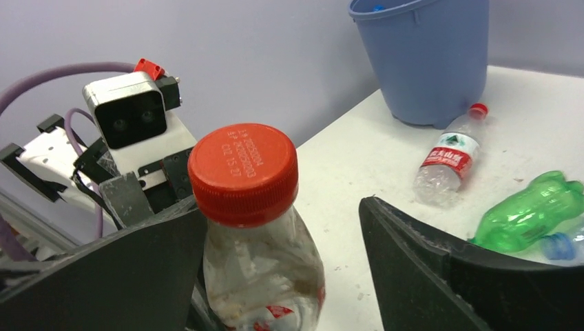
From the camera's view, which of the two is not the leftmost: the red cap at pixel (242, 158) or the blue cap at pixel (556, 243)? the blue cap
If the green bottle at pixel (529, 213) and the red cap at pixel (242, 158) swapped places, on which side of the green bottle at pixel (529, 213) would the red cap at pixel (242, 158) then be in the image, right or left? right
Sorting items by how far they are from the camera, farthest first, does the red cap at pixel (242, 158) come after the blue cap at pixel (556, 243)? yes
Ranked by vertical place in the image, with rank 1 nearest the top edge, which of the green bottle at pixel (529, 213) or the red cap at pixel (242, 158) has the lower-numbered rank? the red cap
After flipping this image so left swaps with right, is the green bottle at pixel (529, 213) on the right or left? left
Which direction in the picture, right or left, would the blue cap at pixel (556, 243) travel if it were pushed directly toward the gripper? left
